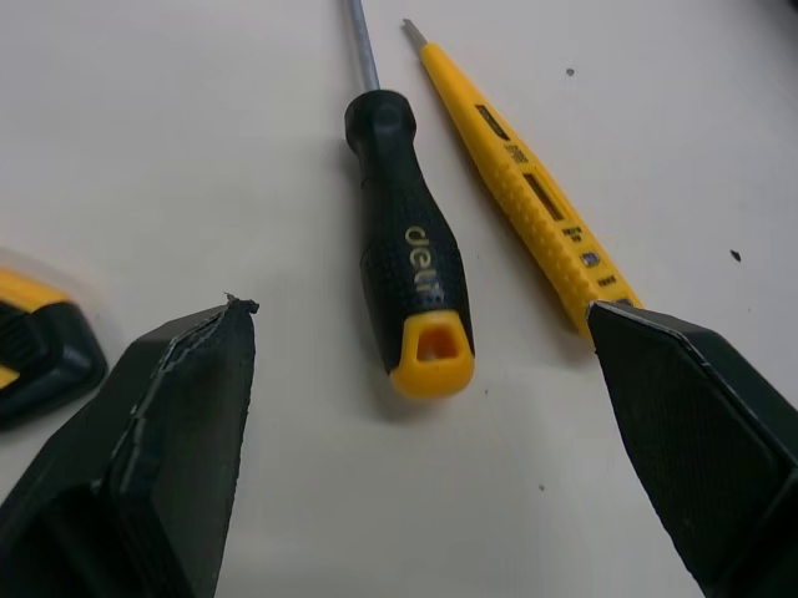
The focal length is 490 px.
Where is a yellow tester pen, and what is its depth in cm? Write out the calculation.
Position in the image: (530, 199)
Endpoints: (487, 189), (535, 155)
Apparent size = sqrt((535 - 487)^2 + (189 - 155)^2) = 59 px
True size ≈ 1.7 cm
Depth = focal length * true size / apparent size = 490 * 1.7 / 59 = 14.1 cm
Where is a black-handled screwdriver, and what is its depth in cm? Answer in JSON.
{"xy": [407, 269], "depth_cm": 12.3}
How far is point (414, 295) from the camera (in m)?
0.12
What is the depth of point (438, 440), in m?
0.12
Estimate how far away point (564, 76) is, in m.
0.18
